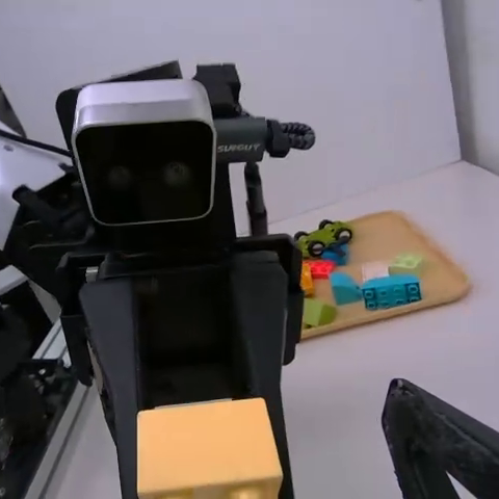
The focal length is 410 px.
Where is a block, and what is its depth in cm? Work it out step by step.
Location: (209, 442)
Edge pixels: (137, 448), (277, 448)
Span in the image = 277 - 137 = 140 px
Actual span: about 3.0 cm
Depth = focal length * actual span / span in the image = 410 * 3.0 / 140 = 8.8 cm
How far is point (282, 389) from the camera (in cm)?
44.2
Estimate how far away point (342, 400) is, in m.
0.400
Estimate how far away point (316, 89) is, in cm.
74.6
